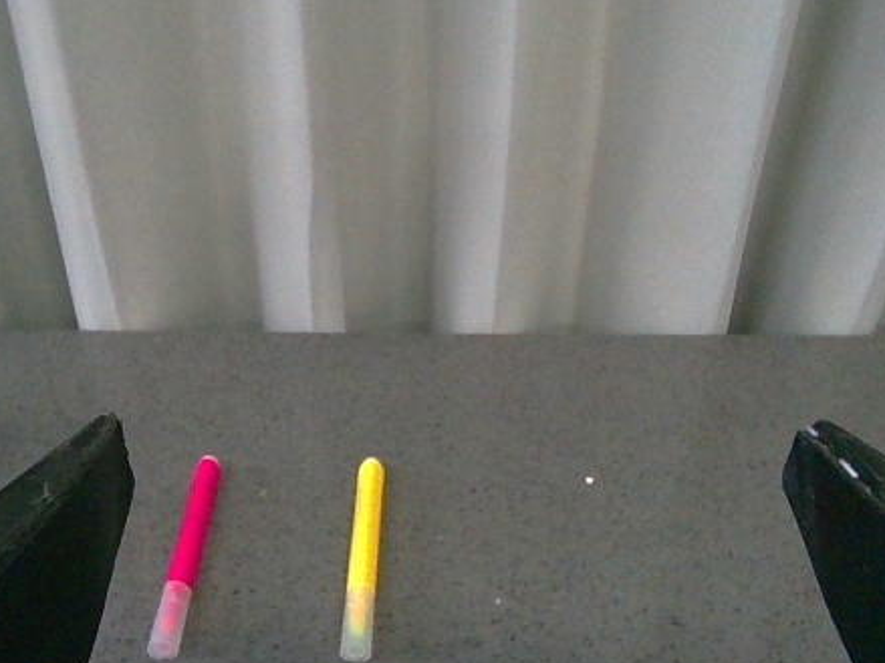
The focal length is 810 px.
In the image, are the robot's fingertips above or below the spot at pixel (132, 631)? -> The robot's fingertips appear above the spot at pixel (132, 631) in the image.
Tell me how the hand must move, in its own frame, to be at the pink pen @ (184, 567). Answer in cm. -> It's 11.4 centimeters to the left, 28.9 centimeters down and 21.5 centimeters forward.
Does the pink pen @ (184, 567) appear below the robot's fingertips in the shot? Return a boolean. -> True.
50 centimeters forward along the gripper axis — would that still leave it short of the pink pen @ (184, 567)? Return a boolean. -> False
